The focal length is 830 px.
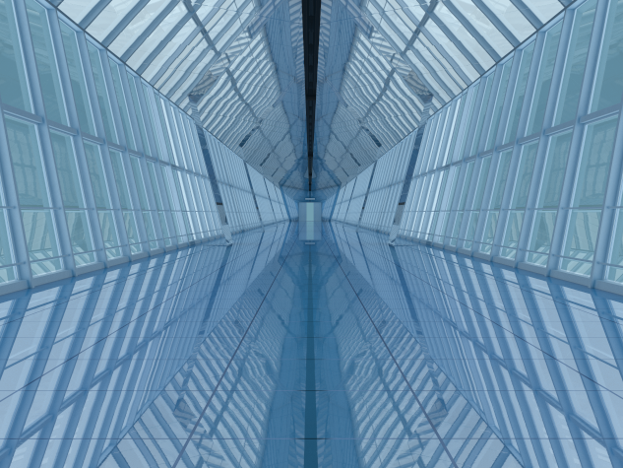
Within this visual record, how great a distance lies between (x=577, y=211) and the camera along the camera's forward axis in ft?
88.3

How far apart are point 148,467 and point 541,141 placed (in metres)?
12.7

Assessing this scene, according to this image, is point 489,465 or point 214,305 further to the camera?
point 214,305

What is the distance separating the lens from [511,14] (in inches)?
571

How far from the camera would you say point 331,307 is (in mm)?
8755

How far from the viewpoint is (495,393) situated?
15.5ft

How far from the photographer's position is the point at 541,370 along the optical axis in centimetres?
536

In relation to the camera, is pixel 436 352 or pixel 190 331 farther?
pixel 190 331

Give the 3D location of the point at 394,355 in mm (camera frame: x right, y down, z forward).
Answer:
(530, 718, 5929)

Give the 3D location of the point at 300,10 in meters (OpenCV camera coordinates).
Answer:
(-0.15, -2.98, 11.37)

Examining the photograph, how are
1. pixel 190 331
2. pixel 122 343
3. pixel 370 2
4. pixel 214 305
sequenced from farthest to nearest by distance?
pixel 370 2 > pixel 214 305 > pixel 190 331 > pixel 122 343

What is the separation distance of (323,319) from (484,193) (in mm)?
11847

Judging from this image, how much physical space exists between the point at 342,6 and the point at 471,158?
11.2 metres

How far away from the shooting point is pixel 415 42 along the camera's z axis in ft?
51.0

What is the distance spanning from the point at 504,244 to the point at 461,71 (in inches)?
356

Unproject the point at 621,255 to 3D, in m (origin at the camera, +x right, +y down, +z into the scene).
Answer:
(9.49, 0.57, 27.30)

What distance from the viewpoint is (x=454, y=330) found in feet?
23.3

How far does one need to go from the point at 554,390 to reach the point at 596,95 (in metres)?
26.5

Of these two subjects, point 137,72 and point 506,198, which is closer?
point 506,198

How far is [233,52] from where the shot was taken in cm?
1602

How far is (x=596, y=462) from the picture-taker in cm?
350

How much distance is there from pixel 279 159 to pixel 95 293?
40.4 meters

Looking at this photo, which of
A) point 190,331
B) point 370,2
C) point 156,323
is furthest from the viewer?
point 370,2
